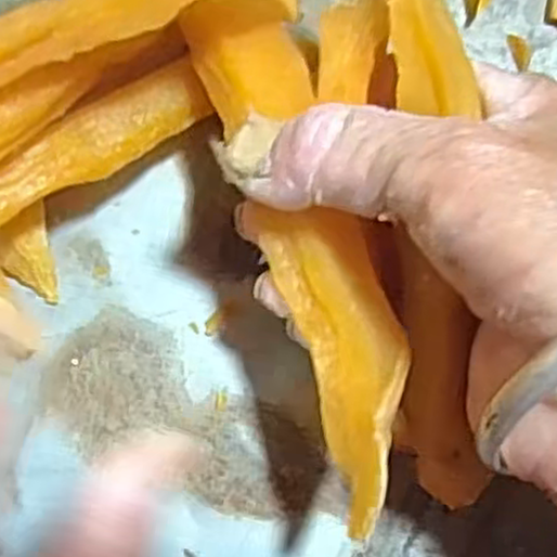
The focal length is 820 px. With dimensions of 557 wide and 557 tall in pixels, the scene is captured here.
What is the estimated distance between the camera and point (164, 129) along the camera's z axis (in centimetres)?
23.0

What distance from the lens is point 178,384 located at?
23.8 centimetres

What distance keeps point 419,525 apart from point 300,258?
89mm

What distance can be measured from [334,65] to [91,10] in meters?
0.06

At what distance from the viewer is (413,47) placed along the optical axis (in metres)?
0.20

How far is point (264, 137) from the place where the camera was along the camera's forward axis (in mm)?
193

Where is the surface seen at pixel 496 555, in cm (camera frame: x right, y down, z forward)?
(6.2, 7.9, 22.9)

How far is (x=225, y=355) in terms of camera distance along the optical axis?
23.9cm

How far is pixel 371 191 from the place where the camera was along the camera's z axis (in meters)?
0.18

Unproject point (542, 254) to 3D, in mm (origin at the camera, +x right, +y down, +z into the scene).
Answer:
(48, -4, 155)

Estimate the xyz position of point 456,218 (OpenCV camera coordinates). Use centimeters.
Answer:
(3.4, -1.1, 16.3)

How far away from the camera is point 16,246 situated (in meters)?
0.23

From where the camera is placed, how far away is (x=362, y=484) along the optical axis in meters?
0.18

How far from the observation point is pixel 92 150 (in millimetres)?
221
